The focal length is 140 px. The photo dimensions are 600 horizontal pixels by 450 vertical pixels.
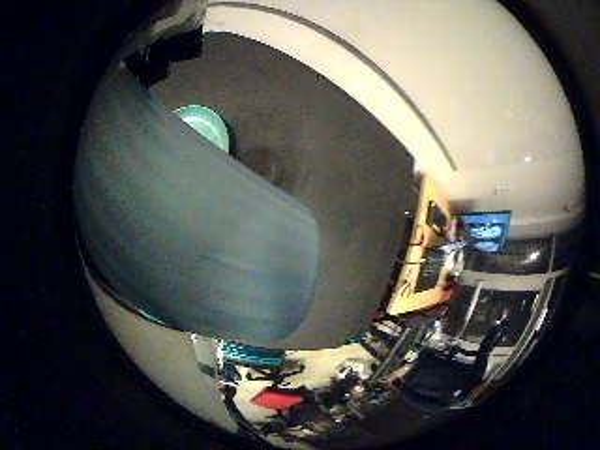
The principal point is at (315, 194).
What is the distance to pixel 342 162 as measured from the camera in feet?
1.374

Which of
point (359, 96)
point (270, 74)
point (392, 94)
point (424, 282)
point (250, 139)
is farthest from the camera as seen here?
point (424, 282)

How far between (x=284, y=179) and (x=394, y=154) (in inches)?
18.00

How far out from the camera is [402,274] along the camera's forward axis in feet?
1.774

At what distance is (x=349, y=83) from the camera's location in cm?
46.5

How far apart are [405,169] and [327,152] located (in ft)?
1.262

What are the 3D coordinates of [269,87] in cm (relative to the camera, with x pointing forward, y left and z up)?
(35.1, 18.2, 31.5)

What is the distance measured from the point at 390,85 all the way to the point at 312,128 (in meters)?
0.344

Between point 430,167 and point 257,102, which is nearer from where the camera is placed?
point 257,102

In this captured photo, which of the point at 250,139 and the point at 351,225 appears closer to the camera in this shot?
the point at 250,139

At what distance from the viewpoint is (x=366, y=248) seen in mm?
414

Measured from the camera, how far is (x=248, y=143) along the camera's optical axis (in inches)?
12.09

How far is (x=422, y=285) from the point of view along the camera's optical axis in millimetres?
580

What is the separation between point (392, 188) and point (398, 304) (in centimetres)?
55.2

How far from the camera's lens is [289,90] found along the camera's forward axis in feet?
1.247

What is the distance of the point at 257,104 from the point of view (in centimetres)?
32.9

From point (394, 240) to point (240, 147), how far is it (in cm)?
57.0

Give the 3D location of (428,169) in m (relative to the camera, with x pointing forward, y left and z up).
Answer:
(0.726, -0.591, 0.120)

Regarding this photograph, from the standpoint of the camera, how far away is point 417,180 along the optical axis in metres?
0.863

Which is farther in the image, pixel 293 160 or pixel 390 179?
pixel 390 179

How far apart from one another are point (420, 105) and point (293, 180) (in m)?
0.537

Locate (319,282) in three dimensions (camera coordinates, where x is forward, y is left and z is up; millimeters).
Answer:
(330, 23, -242)

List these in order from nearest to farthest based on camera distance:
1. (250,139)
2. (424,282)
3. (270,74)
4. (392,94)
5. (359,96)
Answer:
(250,139), (270,74), (392,94), (359,96), (424,282)
